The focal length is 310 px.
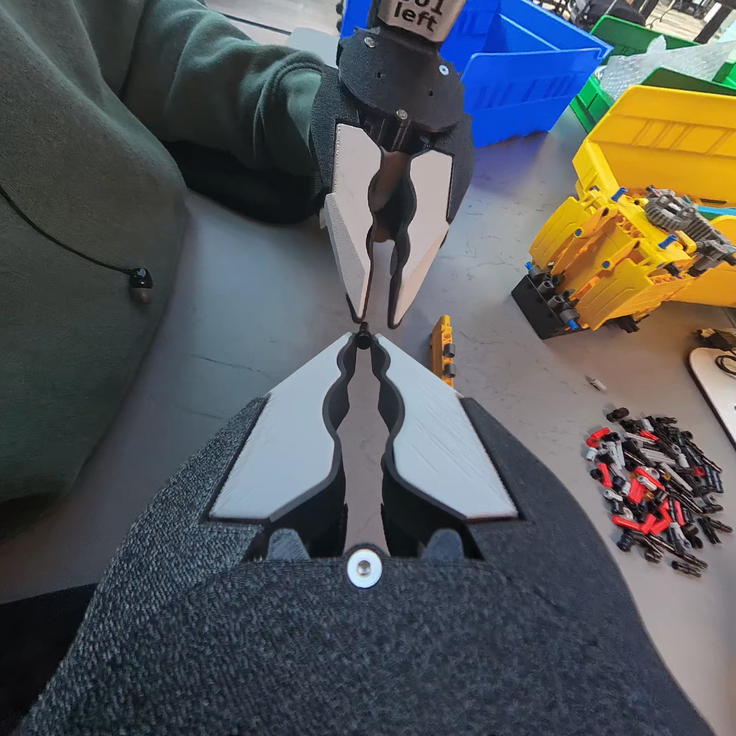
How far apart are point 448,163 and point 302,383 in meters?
0.155

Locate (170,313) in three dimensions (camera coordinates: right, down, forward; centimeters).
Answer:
(-14.2, -3.8, 22.5)

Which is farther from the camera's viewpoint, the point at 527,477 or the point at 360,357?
the point at 360,357

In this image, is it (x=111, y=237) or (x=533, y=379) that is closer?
(x=111, y=237)

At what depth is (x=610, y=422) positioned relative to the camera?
0.246m

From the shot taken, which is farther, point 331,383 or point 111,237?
point 111,237

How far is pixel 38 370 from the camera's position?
0.141 meters

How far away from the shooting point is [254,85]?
25.1 centimetres

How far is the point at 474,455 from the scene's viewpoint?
0.077m

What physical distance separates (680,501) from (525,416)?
11.6cm

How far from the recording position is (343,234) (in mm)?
156

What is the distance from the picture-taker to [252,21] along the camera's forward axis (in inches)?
88.37

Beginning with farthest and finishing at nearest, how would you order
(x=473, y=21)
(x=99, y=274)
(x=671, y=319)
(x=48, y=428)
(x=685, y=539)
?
(x=473, y=21) → (x=671, y=319) → (x=685, y=539) → (x=99, y=274) → (x=48, y=428)

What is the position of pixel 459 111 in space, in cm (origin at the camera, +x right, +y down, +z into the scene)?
(5.2, -14.5, 17.6)

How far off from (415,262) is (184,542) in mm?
148

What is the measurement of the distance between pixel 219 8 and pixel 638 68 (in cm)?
320.0

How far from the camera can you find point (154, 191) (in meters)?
0.214

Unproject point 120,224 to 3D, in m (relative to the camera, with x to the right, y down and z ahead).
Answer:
(-0.148, -0.086, 0.187)

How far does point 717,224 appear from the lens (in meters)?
0.233

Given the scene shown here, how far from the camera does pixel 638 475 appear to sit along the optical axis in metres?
0.223

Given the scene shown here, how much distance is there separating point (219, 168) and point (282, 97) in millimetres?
86

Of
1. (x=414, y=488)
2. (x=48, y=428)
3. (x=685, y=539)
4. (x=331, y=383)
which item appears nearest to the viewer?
(x=414, y=488)

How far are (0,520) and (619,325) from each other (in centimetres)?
45.7
